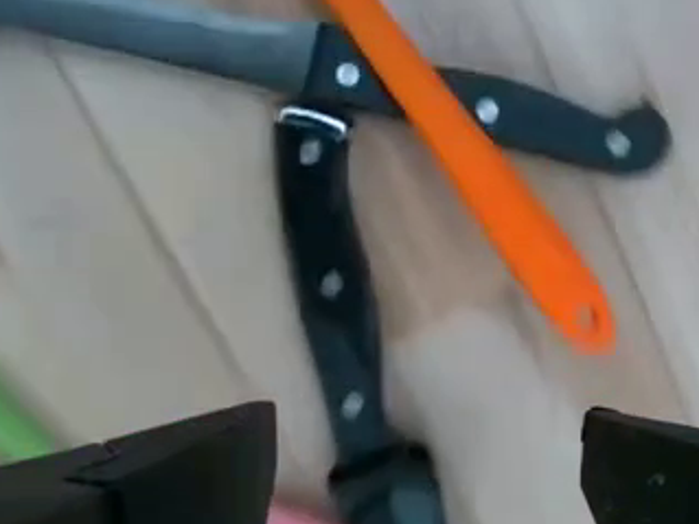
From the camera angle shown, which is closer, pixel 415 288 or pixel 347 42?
pixel 347 42

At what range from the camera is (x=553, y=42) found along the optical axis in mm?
206

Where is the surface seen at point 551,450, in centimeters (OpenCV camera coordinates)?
(6.7, 6.2, 22.9)

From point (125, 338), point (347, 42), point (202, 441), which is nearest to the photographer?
point (202, 441)

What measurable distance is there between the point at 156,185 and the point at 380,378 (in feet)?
0.282

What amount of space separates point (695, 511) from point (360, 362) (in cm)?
13.5

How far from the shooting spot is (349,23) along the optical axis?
0.189 metres

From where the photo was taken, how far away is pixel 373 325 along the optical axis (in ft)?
0.683

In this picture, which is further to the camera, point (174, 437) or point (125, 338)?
point (125, 338)

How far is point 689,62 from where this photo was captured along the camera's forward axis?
0.687 ft

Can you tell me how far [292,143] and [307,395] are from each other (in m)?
0.078

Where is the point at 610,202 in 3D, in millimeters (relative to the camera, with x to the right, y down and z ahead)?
(80, -18, 215)

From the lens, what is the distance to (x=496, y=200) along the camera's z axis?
0.189m

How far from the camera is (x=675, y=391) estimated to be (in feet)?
0.748

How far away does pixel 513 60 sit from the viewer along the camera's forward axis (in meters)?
0.207

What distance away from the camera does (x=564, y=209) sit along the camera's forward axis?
21.5 centimetres

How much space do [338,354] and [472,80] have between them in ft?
0.279

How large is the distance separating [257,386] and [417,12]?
0.392 ft

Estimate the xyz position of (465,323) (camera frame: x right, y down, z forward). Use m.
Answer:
(0.036, 0.019, 0.220)

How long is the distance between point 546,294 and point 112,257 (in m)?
0.124

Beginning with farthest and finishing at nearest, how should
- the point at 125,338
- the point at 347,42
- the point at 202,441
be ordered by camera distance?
the point at 125,338, the point at 347,42, the point at 202,441

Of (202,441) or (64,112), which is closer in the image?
(202,441)

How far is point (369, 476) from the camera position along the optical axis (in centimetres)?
21.2
